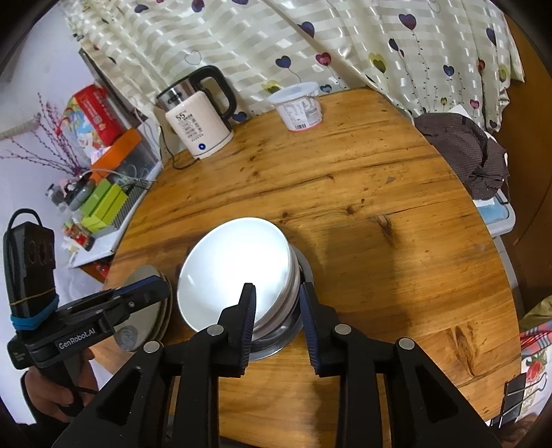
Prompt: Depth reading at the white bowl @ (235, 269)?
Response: Estimated at 19.4 centimeters.

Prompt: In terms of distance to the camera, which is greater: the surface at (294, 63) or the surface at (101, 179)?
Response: The surface at (101, 179) lies farther out.

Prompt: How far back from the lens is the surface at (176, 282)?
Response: Its depth is about 30.5 centimeters.

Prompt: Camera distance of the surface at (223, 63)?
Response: 47.0 centimeters from the camera.

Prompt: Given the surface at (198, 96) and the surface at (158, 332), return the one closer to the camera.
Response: Closer: the surface at (158, 332)

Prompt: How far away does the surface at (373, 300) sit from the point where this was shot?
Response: About 18.0 centimeters from the camera.

